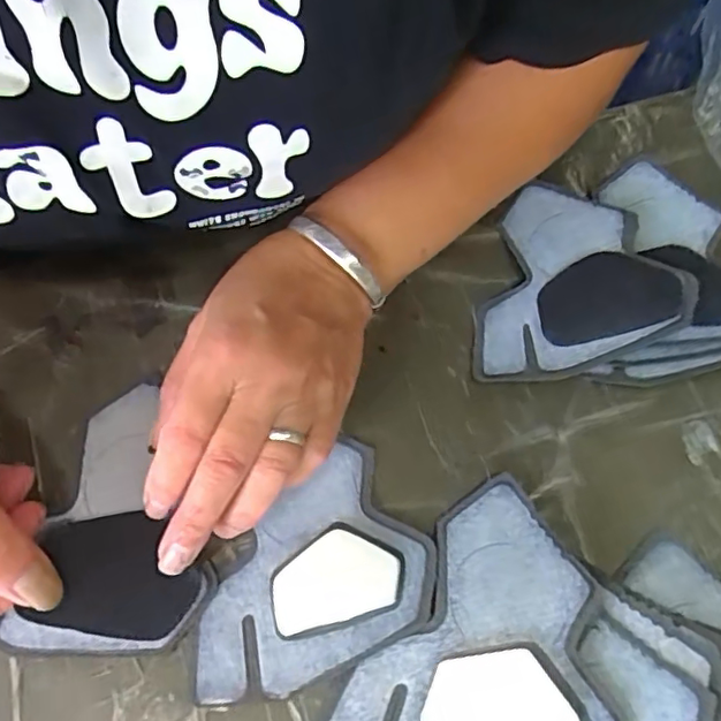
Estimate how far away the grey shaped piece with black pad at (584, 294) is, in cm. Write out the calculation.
Endpoints: (476, 312), (692, 312)
True size ≈ 10.9 cm
Size in the image = 692 - 476 = 216 px
Focal length ≈ 650 px
Distance = focal length · true size / size in the image = 650 · 10.9 / 216 = 32.8 cm
